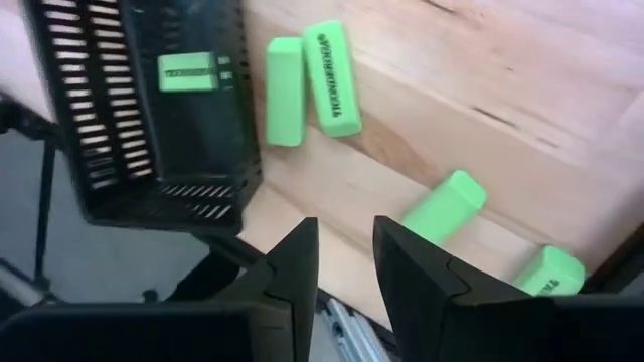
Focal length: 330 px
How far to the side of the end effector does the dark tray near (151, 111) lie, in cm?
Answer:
left: 13.0 centimeters
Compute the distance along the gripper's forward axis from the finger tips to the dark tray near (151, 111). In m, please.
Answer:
approx. 0.135 meters
